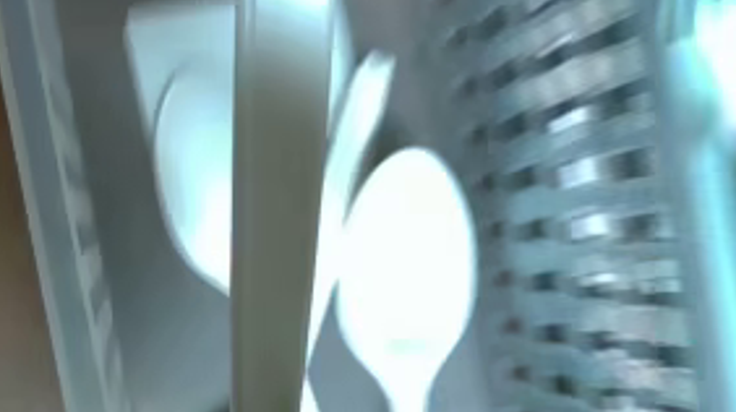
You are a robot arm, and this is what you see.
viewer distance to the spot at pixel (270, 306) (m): 0.076
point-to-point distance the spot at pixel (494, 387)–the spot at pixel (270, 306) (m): 0.189
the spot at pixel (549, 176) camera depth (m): 0.212
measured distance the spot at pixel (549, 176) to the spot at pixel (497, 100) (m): 0.027
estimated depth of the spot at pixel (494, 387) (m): 0.255
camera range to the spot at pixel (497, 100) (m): 0.226
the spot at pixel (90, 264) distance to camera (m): 0.219
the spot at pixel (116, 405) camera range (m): 0.223
